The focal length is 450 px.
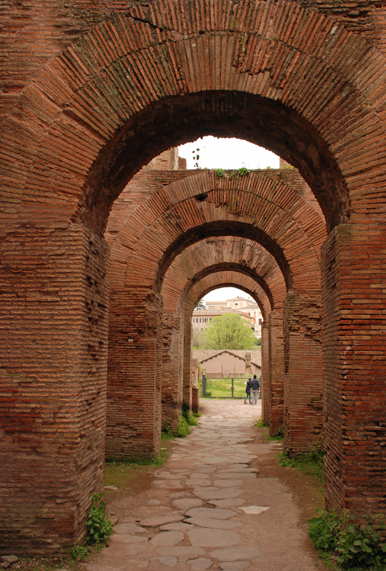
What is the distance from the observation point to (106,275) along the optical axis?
5.27m

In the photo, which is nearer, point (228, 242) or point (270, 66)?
point (270, 66)

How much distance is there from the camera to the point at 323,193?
206 inches

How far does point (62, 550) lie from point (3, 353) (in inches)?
71.7

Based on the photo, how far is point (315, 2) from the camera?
4.50 m

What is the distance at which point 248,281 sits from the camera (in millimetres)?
15883

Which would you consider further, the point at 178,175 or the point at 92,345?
the point at 178,175

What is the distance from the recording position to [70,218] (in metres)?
4.37

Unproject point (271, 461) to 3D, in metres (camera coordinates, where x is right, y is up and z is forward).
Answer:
(1.53, -3.43, 8.73)

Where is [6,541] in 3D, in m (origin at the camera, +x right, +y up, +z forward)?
(-1.64, -2.26, 3.95)

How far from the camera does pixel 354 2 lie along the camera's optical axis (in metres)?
4.47

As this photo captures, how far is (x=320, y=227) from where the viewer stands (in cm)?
895

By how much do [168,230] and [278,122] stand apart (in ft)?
14.1

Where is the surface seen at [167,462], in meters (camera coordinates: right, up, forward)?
(-0.48, -3.37, 8.52)

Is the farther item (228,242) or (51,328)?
(228,242)

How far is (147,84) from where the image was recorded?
4559mm

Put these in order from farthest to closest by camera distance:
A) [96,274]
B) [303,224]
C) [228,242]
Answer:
1. [228,242]
2. [303,224]
3. [96,274]

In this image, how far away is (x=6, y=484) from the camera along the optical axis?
402 centimetres

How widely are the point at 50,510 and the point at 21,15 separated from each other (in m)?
4.79

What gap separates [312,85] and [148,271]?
501 cm

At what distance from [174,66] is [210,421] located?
12981mm

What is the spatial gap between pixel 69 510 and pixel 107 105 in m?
3.84

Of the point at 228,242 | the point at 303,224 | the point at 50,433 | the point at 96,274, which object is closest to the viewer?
the point at 50,433
